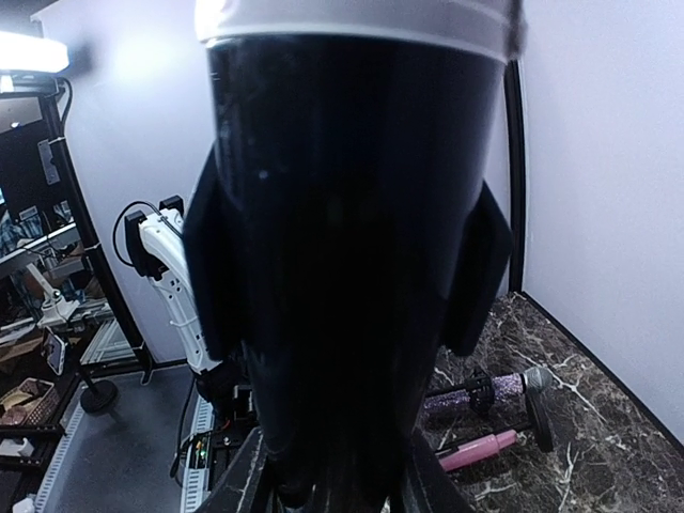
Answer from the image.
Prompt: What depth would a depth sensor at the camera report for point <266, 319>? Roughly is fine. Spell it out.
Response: six centimetres

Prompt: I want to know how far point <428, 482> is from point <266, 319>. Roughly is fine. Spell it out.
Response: five centimetres

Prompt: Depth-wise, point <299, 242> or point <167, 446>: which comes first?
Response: point <299, 242>

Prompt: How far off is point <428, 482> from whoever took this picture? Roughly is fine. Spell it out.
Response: seven centimetres

